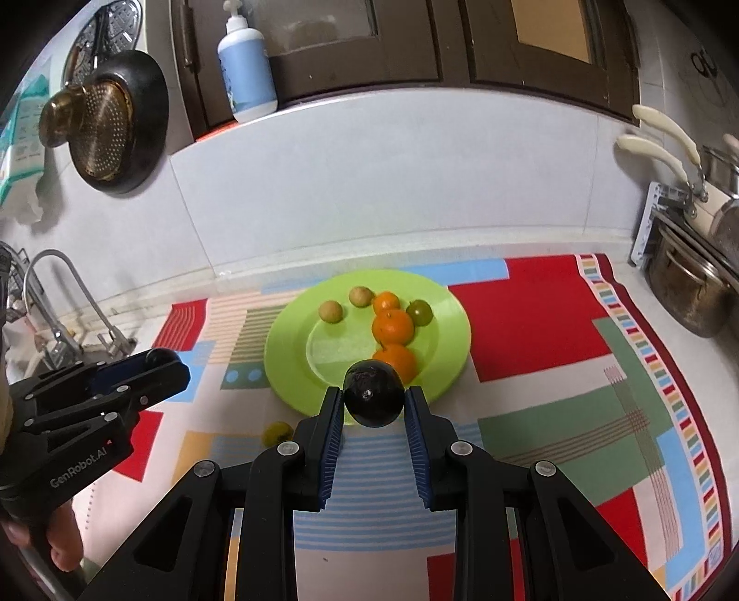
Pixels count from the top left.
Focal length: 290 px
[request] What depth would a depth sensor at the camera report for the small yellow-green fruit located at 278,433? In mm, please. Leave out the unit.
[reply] 210
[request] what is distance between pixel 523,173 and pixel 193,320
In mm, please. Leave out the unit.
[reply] 518
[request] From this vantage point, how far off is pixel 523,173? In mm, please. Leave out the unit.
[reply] 298
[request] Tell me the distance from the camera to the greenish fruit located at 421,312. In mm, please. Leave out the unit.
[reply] 295
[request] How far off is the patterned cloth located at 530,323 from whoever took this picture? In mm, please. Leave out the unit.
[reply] 290
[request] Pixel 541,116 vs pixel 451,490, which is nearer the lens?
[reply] pixel 451,490
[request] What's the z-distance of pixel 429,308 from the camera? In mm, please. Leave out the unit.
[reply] 297
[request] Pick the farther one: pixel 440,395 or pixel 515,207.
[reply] pixel 515,207
